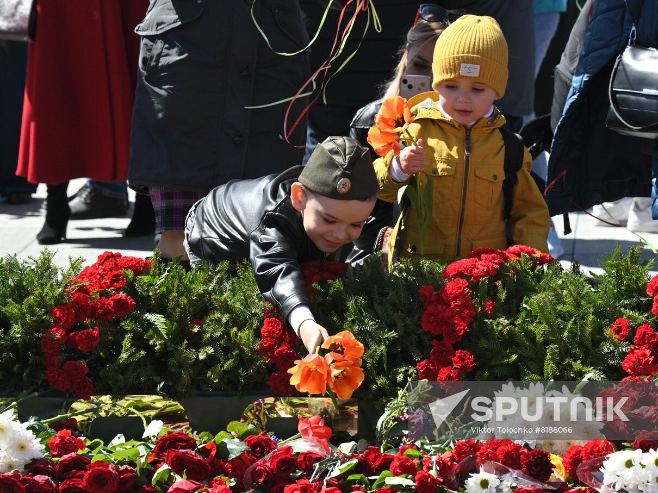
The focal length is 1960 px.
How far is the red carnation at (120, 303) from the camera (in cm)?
552.3
